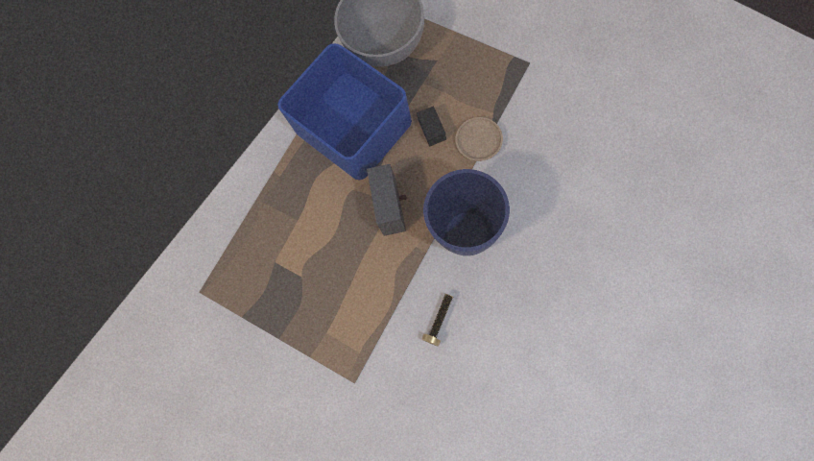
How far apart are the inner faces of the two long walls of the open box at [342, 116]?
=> 4 inches
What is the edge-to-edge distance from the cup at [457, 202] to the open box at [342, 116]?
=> 4 inches
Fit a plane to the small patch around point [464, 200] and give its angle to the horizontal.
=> 79°
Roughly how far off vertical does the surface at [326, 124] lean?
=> 90°
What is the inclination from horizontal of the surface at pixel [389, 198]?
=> 0°
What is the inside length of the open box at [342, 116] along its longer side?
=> 4 inches
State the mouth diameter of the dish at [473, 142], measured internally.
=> 2 inches
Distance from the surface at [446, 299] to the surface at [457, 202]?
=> 4 inches
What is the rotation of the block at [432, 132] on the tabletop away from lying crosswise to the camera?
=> 69°
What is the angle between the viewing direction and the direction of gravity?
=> 16°
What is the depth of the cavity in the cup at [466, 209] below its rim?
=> 3 inches
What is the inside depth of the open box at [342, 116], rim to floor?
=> 2 inches
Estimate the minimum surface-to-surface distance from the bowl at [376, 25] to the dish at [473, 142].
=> 4 inches
